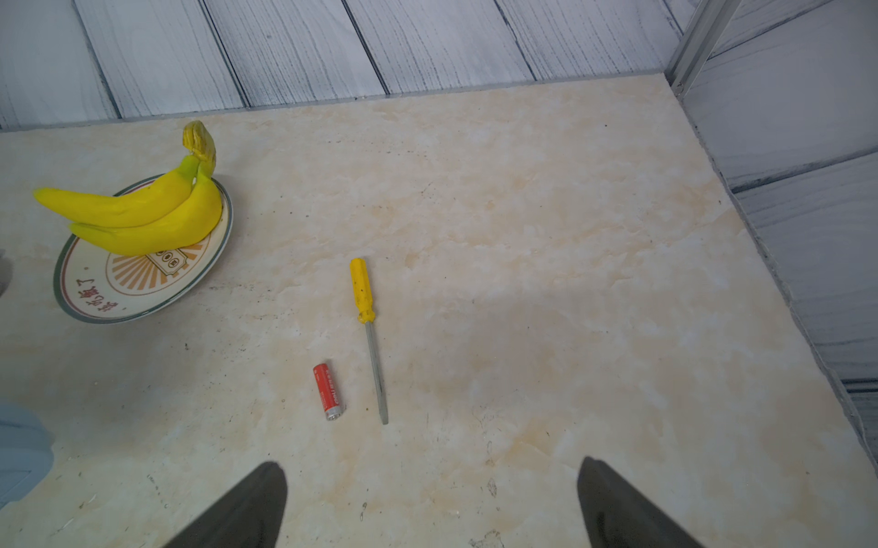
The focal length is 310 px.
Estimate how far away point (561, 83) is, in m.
0.449
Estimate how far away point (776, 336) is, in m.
0.274
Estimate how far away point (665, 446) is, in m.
0.245
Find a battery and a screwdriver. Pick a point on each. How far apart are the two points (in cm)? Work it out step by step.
Battery: pixel (326, 392), depth ≈ 27.2 cm
Screwdriver: pixel (364, 288), depth ≈ 31.0 cm
Gap in the image plane ≈ 8.9 cm
Depth gap = 31.0 - 27.2 = 3.8 cm
Total distance = √(gap in the image plane² + depth gap²) = √(8.9² + 3.8²) = 9.7 cm
